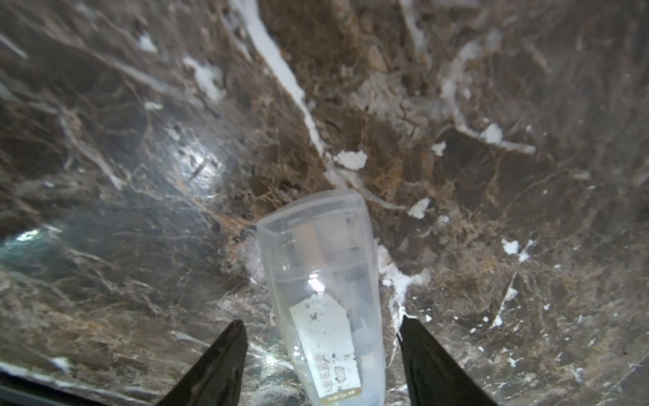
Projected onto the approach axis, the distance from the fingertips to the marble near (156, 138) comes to 13 mm.
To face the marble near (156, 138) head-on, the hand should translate 54 mm left and 72 mm up.
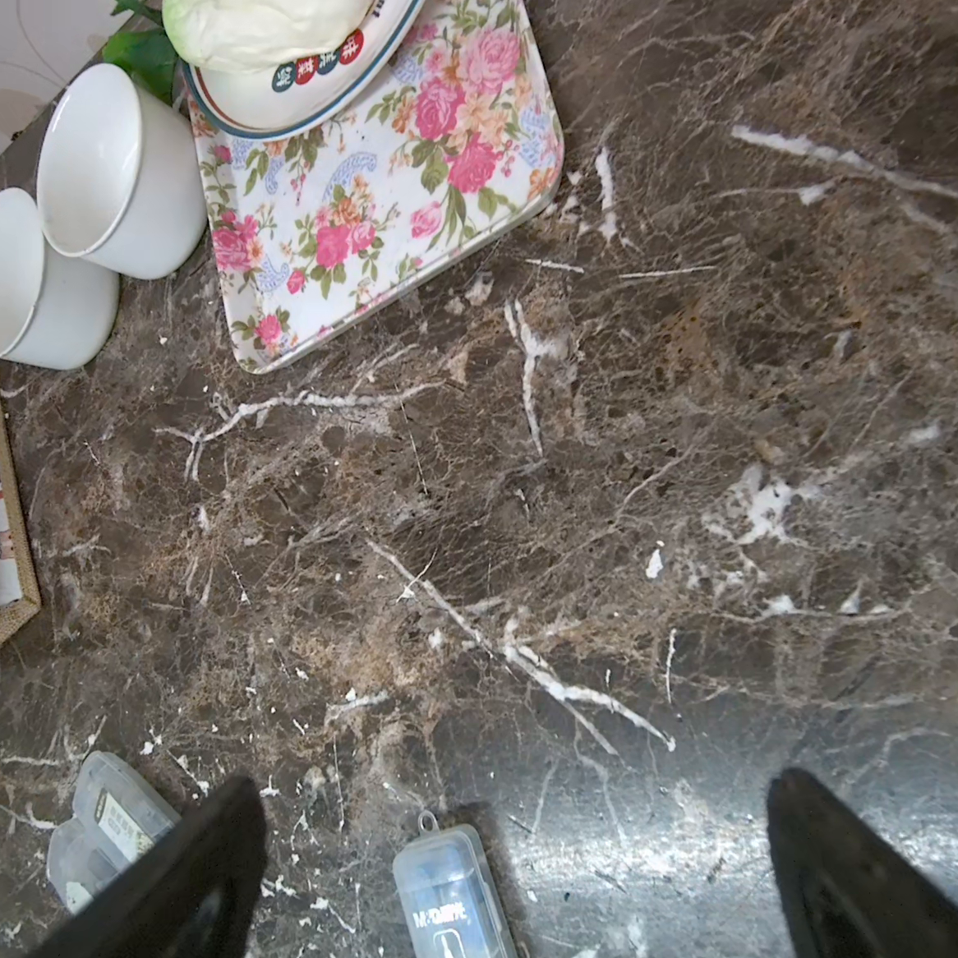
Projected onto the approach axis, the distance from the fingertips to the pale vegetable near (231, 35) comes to 297 mm.
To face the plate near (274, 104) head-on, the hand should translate 142 mm left and 130 mm up.
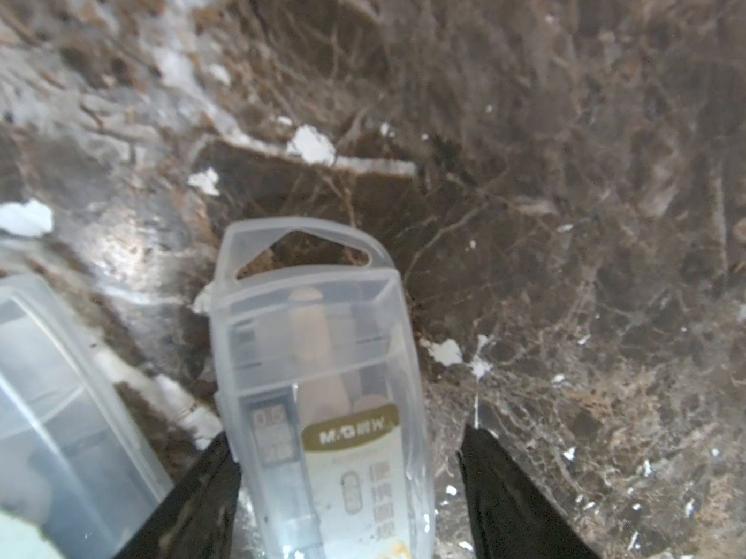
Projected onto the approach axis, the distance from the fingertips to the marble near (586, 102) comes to 27 mm.
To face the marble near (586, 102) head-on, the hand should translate 55 mm right and 78 mm up.
